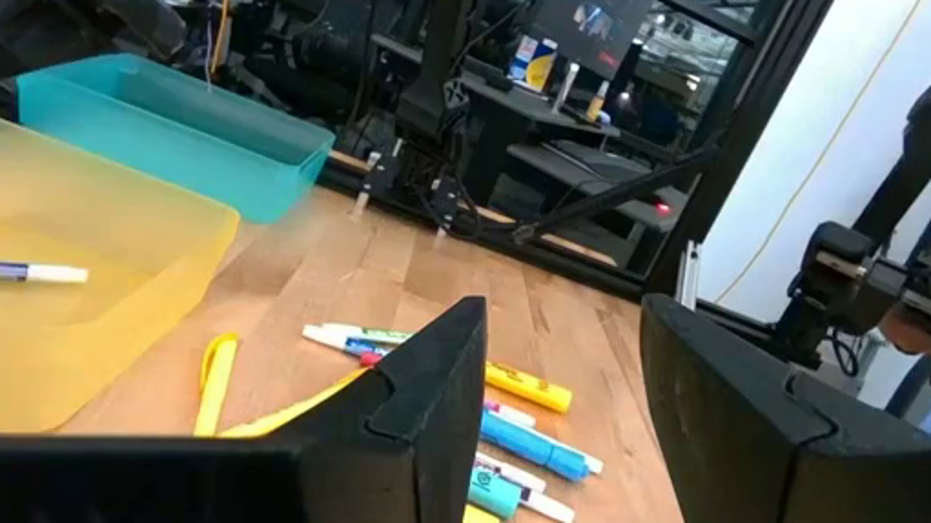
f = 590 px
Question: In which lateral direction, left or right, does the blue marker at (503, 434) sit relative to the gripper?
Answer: Going by the photo, left.

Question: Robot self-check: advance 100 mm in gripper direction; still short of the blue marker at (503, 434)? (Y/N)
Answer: Y

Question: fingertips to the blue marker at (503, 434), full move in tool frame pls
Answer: Shift 16 mm left, 217 mm down and 231 mm forward.

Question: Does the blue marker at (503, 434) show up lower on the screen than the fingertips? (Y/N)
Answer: Y.

